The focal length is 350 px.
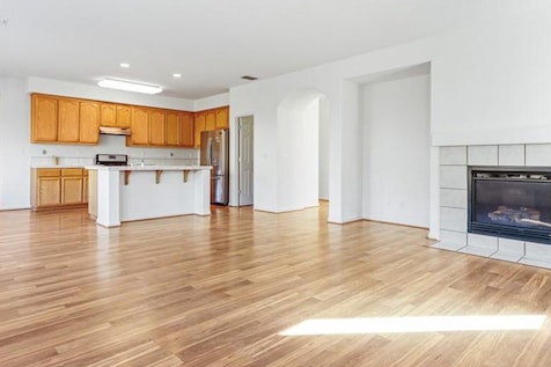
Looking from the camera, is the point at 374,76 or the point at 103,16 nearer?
the point at 103,16

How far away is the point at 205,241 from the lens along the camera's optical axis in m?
4.38

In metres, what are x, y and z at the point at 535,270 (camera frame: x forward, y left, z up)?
(3.67, -2.46, -0.82)

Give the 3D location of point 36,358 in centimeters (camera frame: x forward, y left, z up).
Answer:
(175, 124, -91)

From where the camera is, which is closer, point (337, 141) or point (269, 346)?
point (269, 346)

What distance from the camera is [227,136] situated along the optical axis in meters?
8.10

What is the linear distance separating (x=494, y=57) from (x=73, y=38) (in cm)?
524

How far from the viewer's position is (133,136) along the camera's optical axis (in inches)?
317

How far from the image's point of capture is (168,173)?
19.8 feet

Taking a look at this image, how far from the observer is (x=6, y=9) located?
3378 millimetres

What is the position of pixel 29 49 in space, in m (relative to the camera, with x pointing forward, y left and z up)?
(4.74, 3.66, 2.00)

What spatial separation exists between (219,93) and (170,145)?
6.25 feet

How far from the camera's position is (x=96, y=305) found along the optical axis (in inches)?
94.9

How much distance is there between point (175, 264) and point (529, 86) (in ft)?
13.8

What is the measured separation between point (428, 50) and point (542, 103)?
1411mm

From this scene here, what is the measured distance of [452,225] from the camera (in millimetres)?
4685

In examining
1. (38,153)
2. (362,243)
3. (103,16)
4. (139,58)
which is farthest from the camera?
(38,153)

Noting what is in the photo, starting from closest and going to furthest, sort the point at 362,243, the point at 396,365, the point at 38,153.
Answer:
1. the point at 396,365
2. the point at 362,243
3. the point at 38,153

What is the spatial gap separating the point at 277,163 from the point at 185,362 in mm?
5346

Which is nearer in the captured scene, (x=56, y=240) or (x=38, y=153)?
(x=56, y=240)

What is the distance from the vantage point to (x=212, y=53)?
5.17 metres

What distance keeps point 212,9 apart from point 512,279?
3.88 metres

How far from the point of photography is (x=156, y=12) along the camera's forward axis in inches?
143
